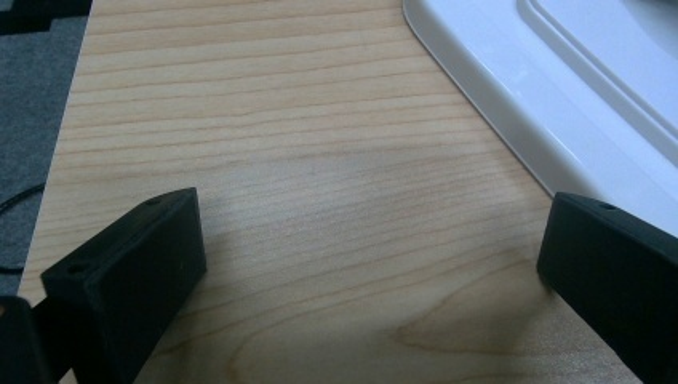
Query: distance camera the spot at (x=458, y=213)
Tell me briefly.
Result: From where the picture was taken, the spot at (x=458, y=213) is about 10.5 cm away.
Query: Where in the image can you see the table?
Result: (x=264, y=160)
